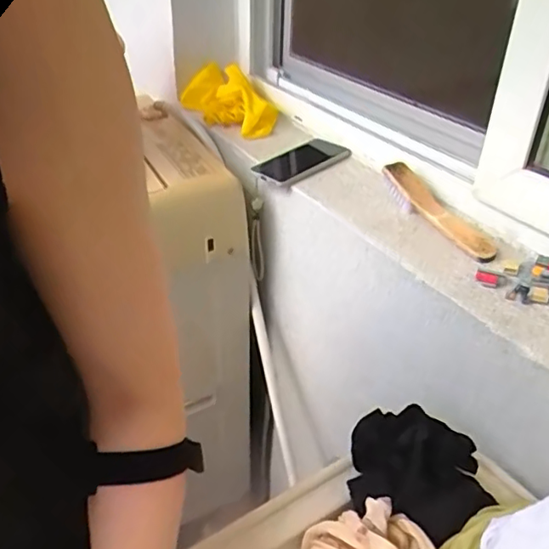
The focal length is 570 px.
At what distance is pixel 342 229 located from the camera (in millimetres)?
765

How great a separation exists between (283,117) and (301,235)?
267 mm

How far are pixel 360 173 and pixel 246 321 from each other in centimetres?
32.4

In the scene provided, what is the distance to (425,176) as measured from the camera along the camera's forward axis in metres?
0.801

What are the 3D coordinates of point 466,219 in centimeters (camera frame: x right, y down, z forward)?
(24.9, -7.1, 73.7)

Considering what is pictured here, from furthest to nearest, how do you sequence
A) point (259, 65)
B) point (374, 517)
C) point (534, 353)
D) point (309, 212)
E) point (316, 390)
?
point (259, 65) > point (316, 390) > point (309, 212) > point (534, 353) > point (374, 517)

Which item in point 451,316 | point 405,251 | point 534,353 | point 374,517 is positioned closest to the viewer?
point 374,517

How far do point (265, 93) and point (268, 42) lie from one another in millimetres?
139

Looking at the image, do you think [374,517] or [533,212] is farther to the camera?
[533,212]

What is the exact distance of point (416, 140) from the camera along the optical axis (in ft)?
2.723

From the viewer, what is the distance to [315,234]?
838 mm

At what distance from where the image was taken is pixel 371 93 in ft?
2.828

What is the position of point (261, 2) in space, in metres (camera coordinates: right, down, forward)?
(-0.024, -0.503, 1.050)

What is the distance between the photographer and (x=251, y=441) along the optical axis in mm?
1048

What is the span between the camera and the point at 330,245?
810 millimetres

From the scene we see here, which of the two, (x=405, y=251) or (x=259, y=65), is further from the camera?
(x=259, y=65)

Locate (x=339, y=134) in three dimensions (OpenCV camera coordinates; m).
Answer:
(0.102, -0.219, 0.890)

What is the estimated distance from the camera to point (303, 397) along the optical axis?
3.205 feet

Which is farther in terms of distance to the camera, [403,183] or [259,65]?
[259,65]

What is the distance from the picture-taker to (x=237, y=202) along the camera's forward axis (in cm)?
87.9

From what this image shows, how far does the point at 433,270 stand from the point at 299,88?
0.524 meters

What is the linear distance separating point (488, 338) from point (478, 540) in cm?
19.0

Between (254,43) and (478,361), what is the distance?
78.3 centimetres
